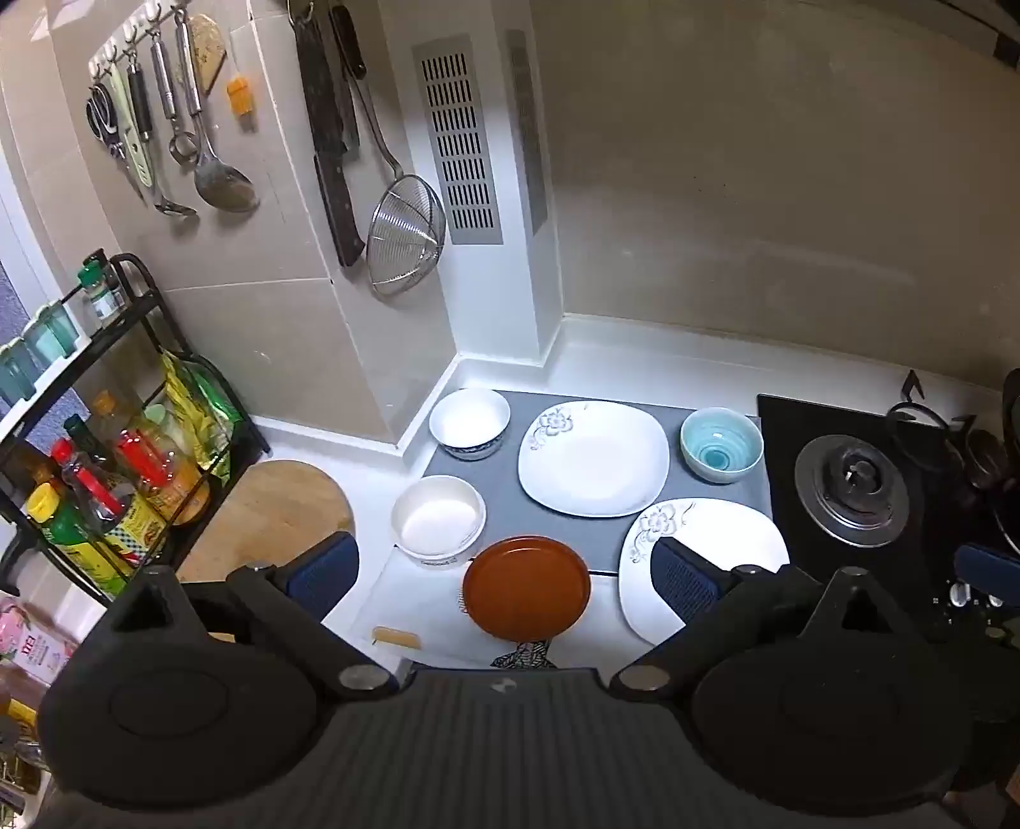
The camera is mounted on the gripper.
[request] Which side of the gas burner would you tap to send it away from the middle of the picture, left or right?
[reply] left
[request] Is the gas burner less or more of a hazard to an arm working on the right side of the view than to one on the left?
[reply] more
